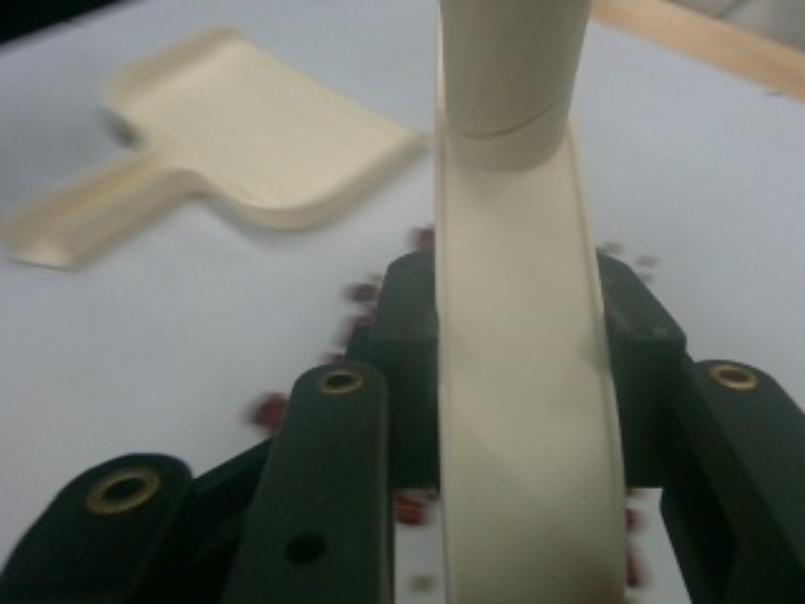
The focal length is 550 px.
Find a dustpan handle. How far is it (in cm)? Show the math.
Location: (94, 212)
Endpoints: (16, 256), (172, 169)
Span in pixels = √((172 - 16)² + (256 - 169)²) = 179 px
Real span ≈ 7.9 cm
Distance from the camera = focal length × real span / span in pixels = 550 × 7.9 / 179 = 24.3 cm
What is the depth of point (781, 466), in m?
0.057
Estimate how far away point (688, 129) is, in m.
0.318
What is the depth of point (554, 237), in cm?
9.1
